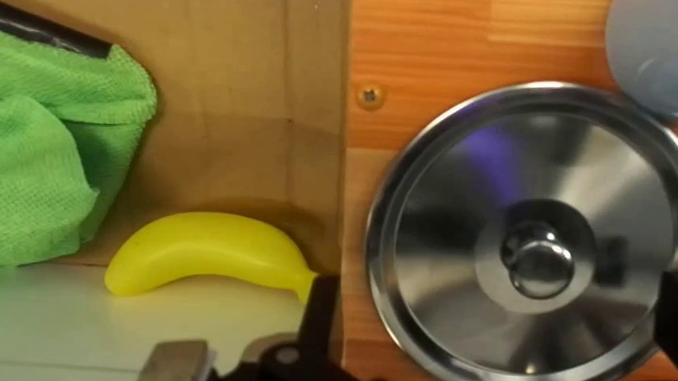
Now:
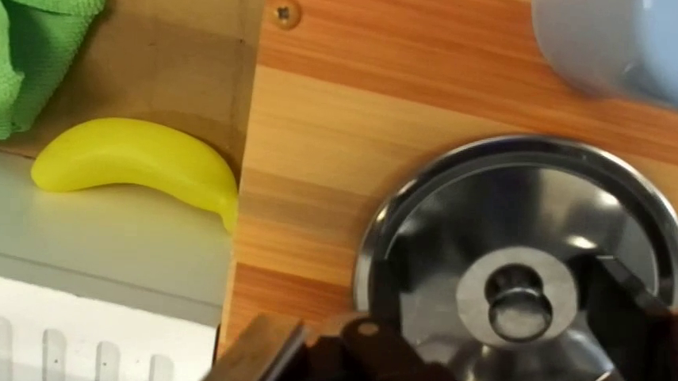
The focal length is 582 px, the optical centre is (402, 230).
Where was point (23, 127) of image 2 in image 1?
[87, 237]
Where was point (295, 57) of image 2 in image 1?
[383, 134]
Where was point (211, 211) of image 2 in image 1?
[286, 288]
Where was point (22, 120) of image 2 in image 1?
[87, 230]
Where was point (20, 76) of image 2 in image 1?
[96, 192]
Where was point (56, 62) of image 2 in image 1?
[116, 170]
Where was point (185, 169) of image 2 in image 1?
[254, 252]
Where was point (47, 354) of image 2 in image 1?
out of view
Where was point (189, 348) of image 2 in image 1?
out of view
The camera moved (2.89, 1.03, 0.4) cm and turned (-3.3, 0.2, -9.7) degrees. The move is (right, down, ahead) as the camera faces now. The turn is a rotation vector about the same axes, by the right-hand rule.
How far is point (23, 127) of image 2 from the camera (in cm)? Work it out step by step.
Match in image 1: (87, 237)
Lens distortion: small
Without the rotation = (87, 237) rotated by (3.3, -0.2, 9.7) degrees = (89, 150)
Parallax in x = 89 - 23 = 66 px
Pixels from centre = 89 - 402 = -313 px
Depth = (focal length × move right - pixels from centre × move ahead) / parallax = (582 × 2.89 - (-313) × 0.4) / 66 = (1681.98 - (-125.2)) / 66 = 1807.18 / 66 = 27.4 cm
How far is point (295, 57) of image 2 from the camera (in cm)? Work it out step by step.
Match in image 1: (383, 134)
Lens distortion: small
Without the rotation = (383, 134) rotated by (3.3, -0.2, 9.7) degrees = (400, 97)
Parallax in x = 400 - 295 = 105 px
Pixels from centre = 400 - 402 = -2 px
Depth = (focal length × move right - pixels from centre × move ahead) / parallax = (582 × 2.89 - (-2) × 0.4) / 105 = (1681.98 - (-0.8)) / 105 = 1682.78 / 105 = 16.0 cm
